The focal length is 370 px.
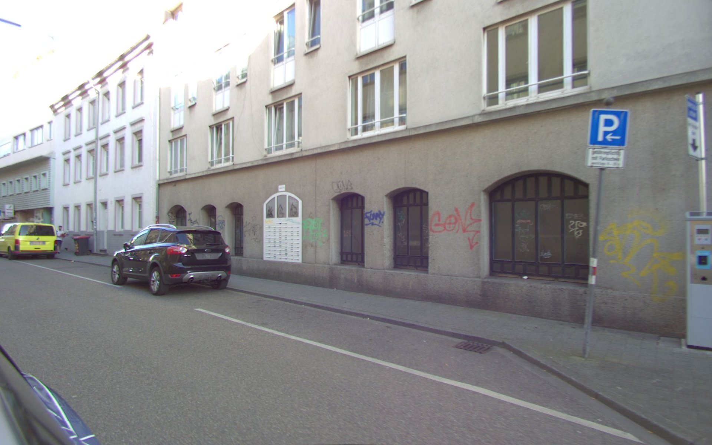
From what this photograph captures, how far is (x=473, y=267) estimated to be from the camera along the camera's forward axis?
7010 millimetres

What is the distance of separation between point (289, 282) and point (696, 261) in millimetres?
8432

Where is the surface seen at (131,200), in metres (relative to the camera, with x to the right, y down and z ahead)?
(-10.69, -1.00, 18.08)

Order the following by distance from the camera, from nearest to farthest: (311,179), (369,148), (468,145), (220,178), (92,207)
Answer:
(468,145) → (369,148) → (311,179) → (220,178) → (92,207)

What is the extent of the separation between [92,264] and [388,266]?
15481 mm

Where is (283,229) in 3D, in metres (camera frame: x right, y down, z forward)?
(-1.93, 0.23, 10.66)

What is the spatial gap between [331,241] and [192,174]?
25.2 feet

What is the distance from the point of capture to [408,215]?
843cm

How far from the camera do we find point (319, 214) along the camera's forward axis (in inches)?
384

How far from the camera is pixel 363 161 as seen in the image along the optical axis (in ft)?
28.9

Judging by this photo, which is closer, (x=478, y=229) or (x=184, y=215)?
(x=478, y=229)

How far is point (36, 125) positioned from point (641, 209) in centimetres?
3702

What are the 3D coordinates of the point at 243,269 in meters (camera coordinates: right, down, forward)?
(-3.42, 1.52, 11.90)

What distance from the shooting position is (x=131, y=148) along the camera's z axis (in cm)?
1820

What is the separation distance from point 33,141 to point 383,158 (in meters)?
33.0

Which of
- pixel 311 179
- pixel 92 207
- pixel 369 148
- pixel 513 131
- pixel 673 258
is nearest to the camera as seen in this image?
pixel 673 258

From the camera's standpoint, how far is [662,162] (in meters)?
5.26

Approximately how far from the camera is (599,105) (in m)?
4.26

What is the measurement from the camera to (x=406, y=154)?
8.03 m

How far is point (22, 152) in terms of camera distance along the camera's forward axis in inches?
1179

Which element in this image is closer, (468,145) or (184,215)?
(468,145)

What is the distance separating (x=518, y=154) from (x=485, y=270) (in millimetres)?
2124

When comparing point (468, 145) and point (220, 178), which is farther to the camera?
point (220, 178)
